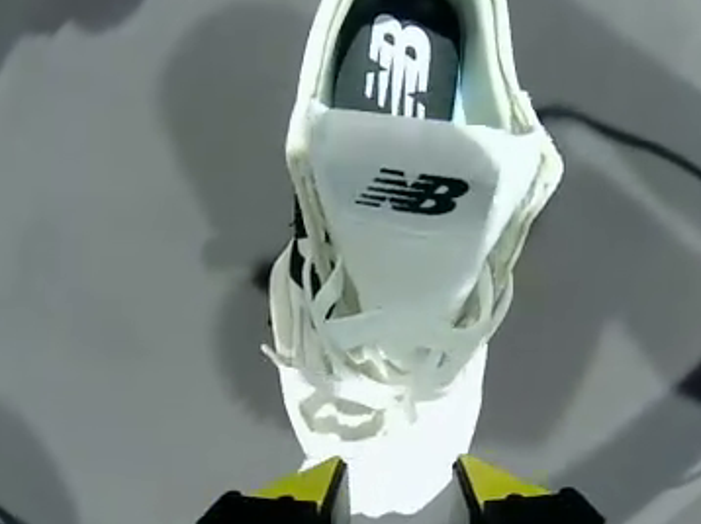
Q: Find the distance between the surface at (89, 474) and the surface at (279, 116).
1. 66 centimeters
2. 100 centimeters
3. 29 centimeters
4. 43 centimeters
A: 3
Q: In this picture, how far from the camera is the surface at (692, 159)?
1. 41 centimeters
2. 76 centimeters
3. 22 centimeters
4. 139 centimeters
A: 3
Q: Using depth, how far is the surface at (171, 395) from the surface at (198, 266)?
1. 5 centimeters
2. 13 centimeters
3. 8 centimeters
A: 3
Q: Estimate depth: the surface at (198, 266).
1. 23 centimeters
2. 39 centimeters
3. 65 centimeters
4. 14 centimeters
A: 1
Q: What's the distance to the surface at (617, 358) from the camera position?
1. 113 centimeters
2. 52 centimeters
3. 24 centimeters
4. 11 centimeters
A: 3
